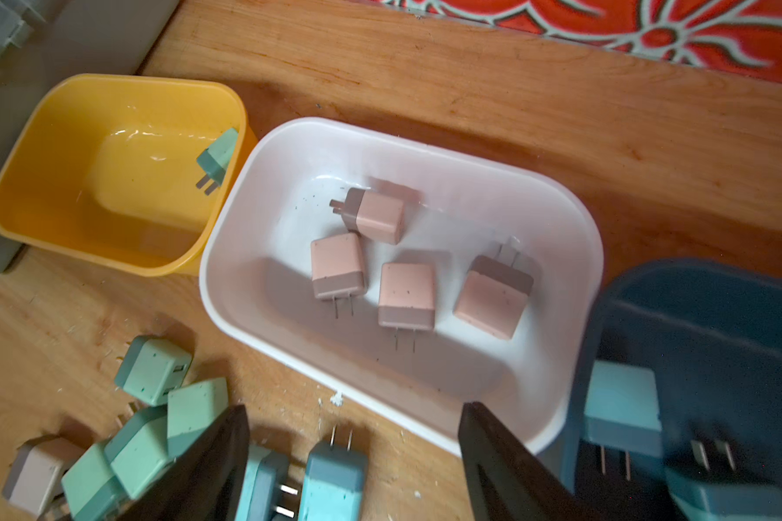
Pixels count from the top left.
> How far is the white tray seen at x=486, y=201 in front of your fingers, counting only the gripper's forward direction (centimetres)? A rough figure will do. Tell me briefly.
Looks like 15 cm.
> In this image, how far are the gripper's fingertips from the blue tray seen at x=684, y=317 (centimetres)? A rough figure will do. Tell me briefly.
24 cm away.
> The white tray seen at x=486, y=201, left or right of the fingertips, and how much (centimetres)? A rough figure will do. Tell me briefly.
Best guess: 10 cm right.
